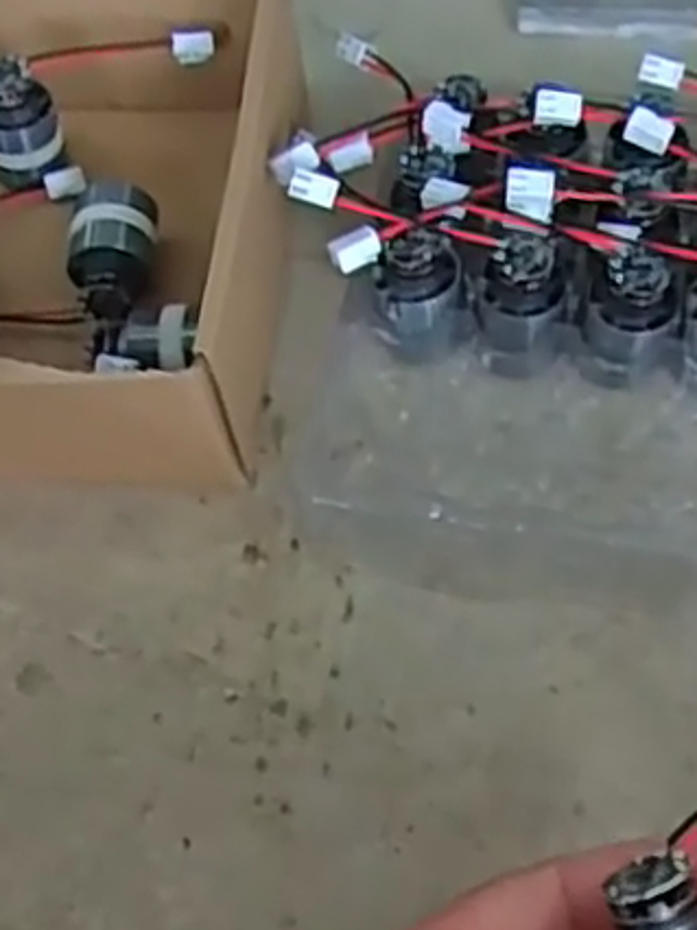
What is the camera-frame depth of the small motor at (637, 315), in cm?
40.0
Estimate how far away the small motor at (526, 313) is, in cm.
40.3
